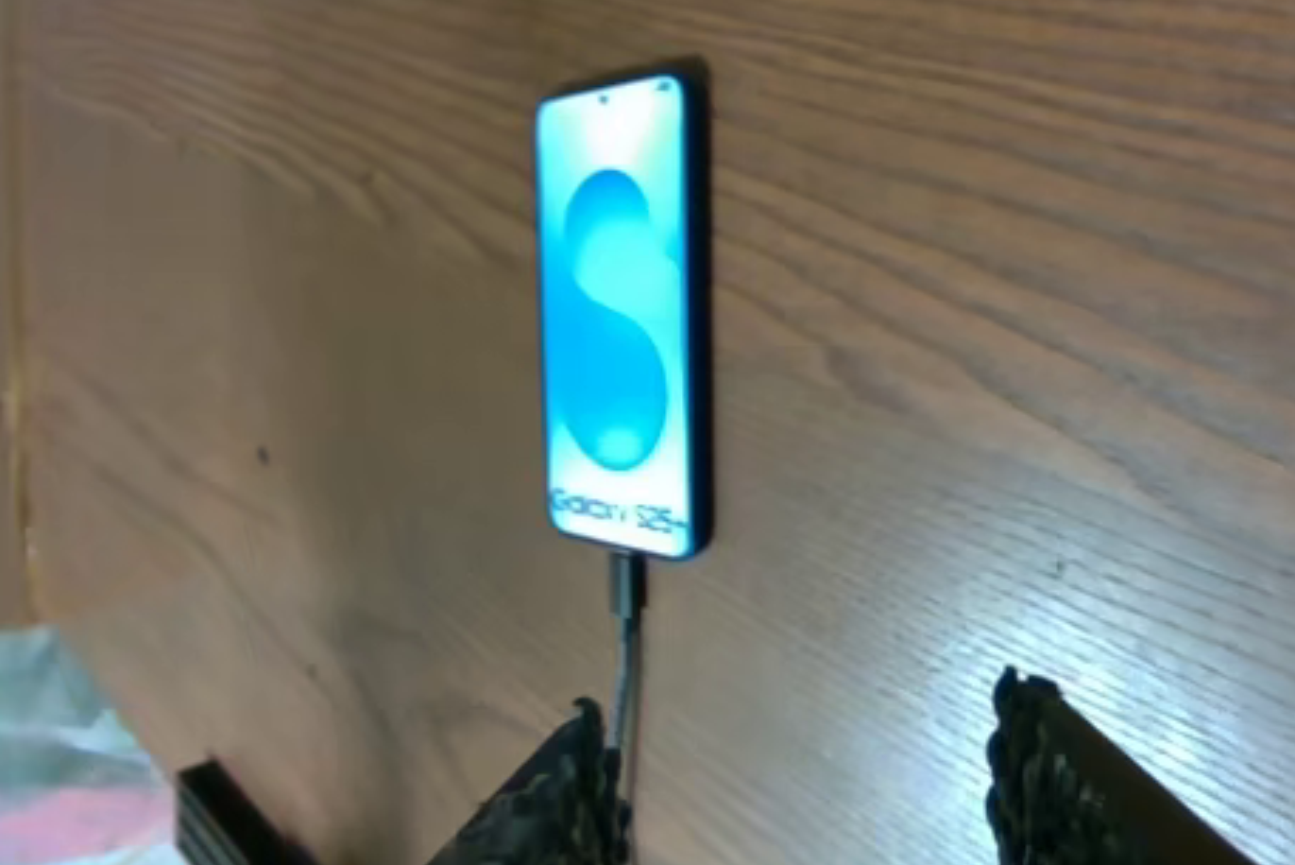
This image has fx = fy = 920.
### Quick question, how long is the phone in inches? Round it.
6 inches.

